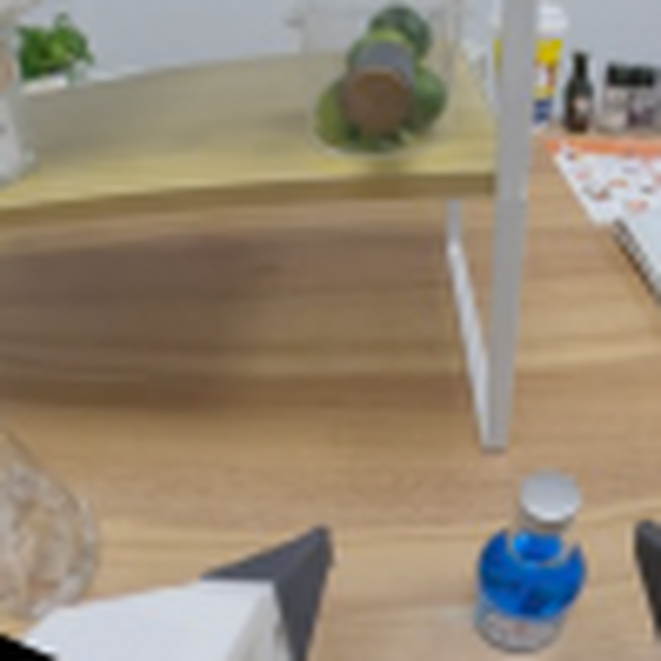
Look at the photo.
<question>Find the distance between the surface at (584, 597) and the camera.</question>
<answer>It's 22.3 centimetres away.</answer>
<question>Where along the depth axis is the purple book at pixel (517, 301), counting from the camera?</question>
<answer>The camera can't see the purple book from here.</answer>
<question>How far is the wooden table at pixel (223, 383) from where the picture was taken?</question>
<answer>Around 35.9 centimetres.</answer>
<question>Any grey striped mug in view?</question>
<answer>nope</answer>
